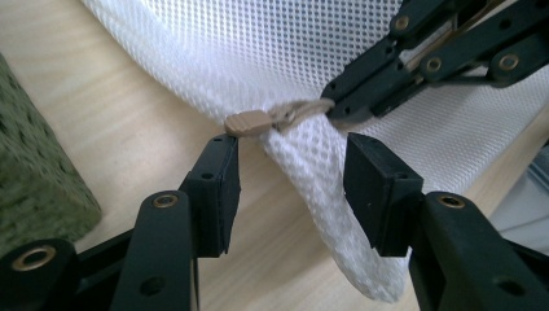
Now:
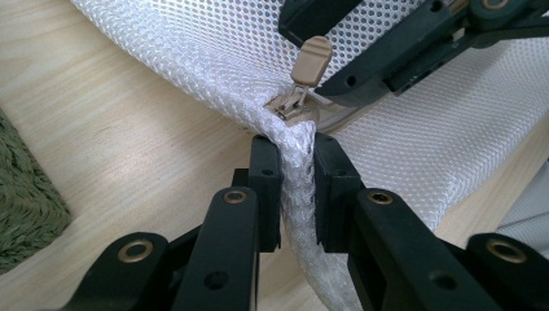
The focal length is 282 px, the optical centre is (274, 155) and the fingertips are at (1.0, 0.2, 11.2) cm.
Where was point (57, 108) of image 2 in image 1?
[89, 116]
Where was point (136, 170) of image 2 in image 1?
[160, 174]
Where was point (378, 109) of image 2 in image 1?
[375, 124]
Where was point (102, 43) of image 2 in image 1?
[128, 61]
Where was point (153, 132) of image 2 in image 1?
[174, 141]
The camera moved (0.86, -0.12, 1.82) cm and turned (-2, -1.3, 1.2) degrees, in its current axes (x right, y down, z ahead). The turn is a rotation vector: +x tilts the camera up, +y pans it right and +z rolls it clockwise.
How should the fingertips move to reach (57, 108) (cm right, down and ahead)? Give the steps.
Match in image 1: (89, 116)
Lens distortion: small
Without the rotation = (89, 116) rotated by (2, 1.3, -1.2) degrees = (96, 110)
Shift in x = 96 - 57 = 39 px
Pixels from centre = 96 - 274 = -178 px
Depth = (focal length · move right - pixels from centre · move ahead) / shift = (282 · 0.86 - (-178) · 1.82) / 39 = (242.52 - (-323.96)) / 39 = 566.48 / 39 = 14.5 cm
Right of the camera ≈ -11.3 cm
Down from the camera ≈ -2.5 cm
From the fingertips = (right, down, depth) - fingertips = (-11.3, -2.5, 14.5) - (1.0, 0.2, 11.2) = (-12.3, -2.7, 3.3) cm
Is that point where the fingertips would close? no
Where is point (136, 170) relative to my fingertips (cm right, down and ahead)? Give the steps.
Match in image 1: (160, 174)
Lens distortion: small
Without the rotation = (160, 174) rotated by (2, 1.3, -1.2) degrees = (168, 166)
Shift in x = 168 - 136 = 32 px
Pixels from centre = 168 - 274 = -106 px
Depth = (focal length · move right - pixels from centre · move ahead) / shift = (282 · 0.86 - (-106) · 1.82) / 32 = (242.52 - (-192.92)) / 32 = 435.44 / 32 = 13.6 cm
Right of the camera = (x - centre x) · depth / focal length = (136 - 274) · 13.6 / 282 = -6.7 cm
Down from the camera = (y - centre y) · depth / focal length = (170 - 155) · 13.6 / 282 = 0.7 cm
From the fingertips = (right, down, depth) - fingertips = (-6.7, 0.7, 13.6) - (1.0, 0.2, 11.2) = (-7.7, 0.5, 2.4) cm
Is that point where the fingertips would close? no
